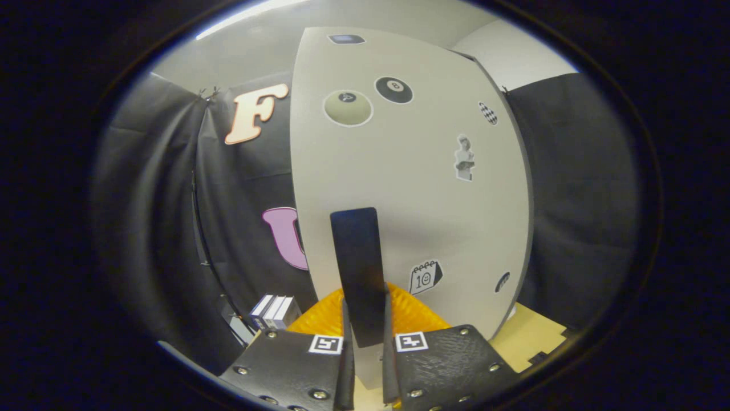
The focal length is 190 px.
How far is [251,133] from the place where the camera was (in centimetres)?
60.5

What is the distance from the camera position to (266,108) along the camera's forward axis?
1.981 feet

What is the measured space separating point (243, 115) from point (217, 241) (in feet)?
2.064

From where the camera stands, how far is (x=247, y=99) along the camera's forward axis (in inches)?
22.50

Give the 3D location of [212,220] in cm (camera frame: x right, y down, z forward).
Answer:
(-63.7, 3.6, 56.7)

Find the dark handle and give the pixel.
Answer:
(358, 274)

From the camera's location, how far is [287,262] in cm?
66.1

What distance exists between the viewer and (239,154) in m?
0.593

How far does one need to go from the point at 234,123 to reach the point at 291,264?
75.0 cm

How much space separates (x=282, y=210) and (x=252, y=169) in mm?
231

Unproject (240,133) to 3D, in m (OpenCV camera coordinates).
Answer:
(-0.542, -0.383, 0.587)

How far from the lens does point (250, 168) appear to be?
24.21 inches

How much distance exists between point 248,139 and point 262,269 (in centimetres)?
61.4

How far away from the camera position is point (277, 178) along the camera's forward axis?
0.645 m

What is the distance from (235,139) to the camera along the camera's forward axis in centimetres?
58.6
